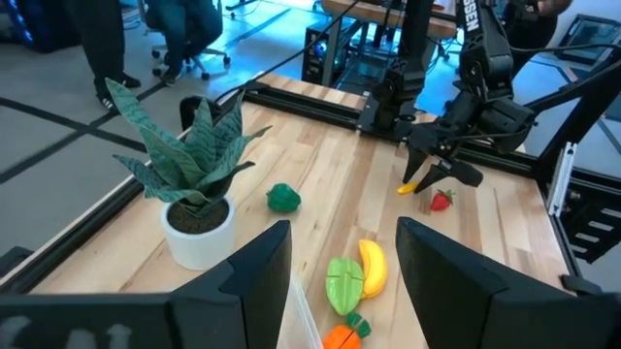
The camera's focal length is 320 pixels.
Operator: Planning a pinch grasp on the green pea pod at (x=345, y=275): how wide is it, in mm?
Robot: 48 mm
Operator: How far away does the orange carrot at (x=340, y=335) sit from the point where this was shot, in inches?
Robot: 14.3 in
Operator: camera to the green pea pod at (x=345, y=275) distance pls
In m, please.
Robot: 0.421 m
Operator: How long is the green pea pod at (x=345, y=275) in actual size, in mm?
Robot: 75 mm
